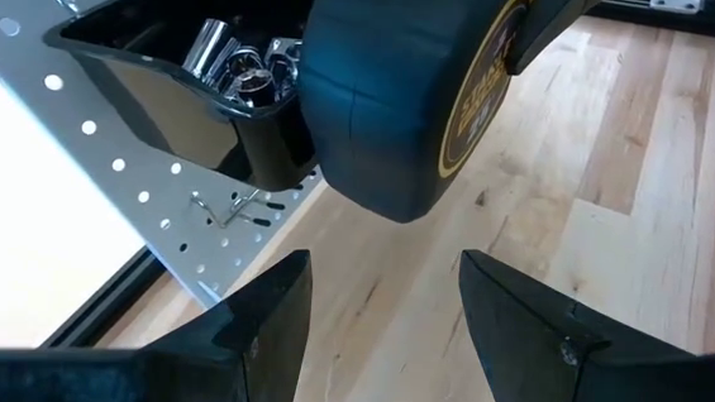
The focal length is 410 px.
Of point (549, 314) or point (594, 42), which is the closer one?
point (549, 314)

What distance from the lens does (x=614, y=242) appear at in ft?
1.075

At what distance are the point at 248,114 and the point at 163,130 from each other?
6.2 centimetres

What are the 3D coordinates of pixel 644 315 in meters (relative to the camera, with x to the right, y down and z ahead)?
(0.203, 0.081, 0.289)

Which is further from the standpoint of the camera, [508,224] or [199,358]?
[508,224]

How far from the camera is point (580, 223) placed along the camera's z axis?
1.124 feet

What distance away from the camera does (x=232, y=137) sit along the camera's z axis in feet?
0.451

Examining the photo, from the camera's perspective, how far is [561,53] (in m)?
0.498

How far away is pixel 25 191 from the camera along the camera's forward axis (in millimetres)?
428

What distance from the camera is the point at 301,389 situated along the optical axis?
278 millimetres

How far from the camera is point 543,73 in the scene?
0.475 meters

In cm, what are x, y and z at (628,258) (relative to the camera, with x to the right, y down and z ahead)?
(21.1, 4.5, 31.8)

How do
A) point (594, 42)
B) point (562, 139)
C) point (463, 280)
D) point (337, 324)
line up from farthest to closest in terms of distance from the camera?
point (594, 42) → point (562, 139) → point (337, 324) → point (463, 280)

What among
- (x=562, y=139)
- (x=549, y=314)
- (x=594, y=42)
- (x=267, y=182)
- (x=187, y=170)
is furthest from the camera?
(x=594, y=42)

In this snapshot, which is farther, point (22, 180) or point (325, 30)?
point (22, 180)

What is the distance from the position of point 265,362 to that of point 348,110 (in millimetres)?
68

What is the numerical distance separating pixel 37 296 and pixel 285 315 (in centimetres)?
37.7

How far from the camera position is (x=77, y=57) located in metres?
0.157

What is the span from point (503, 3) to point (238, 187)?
0.758ft

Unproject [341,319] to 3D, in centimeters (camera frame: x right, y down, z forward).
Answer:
(-1.2, 8.9, 30.7)

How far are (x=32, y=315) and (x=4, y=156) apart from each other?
0.811ft

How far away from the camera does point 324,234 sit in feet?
1.176
